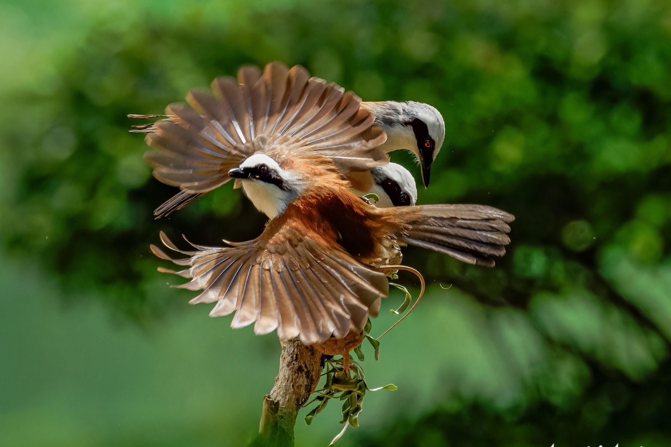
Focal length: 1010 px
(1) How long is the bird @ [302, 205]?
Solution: About 28.0 cm.
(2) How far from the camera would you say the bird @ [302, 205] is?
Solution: About 77.9 cm.
